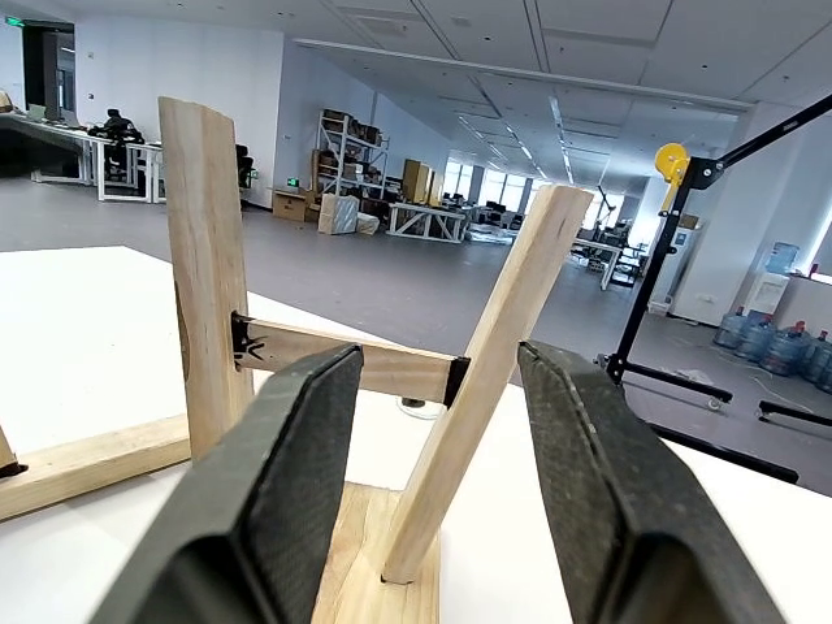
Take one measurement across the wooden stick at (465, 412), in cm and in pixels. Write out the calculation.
Actual size ≈ 20.9 cm
Edge pixels: (389, 580), (568, 187)
Size in the image = sqrt((568 - 389)^2 + (580 - 187)^2) = 432 px
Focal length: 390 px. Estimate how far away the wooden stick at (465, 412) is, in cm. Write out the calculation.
Distance from the camera = focal length * actual size / size in the image = 390 * 20.9 / 432 = 18.9 cm
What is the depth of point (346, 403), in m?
0.09
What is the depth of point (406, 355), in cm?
19.7
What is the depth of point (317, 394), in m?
0.07
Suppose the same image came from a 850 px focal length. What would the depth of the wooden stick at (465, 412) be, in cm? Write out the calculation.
Distance from the camera = focal length * actual size / size in the image = 850 * 20.9 / 432 = 41.1 cm
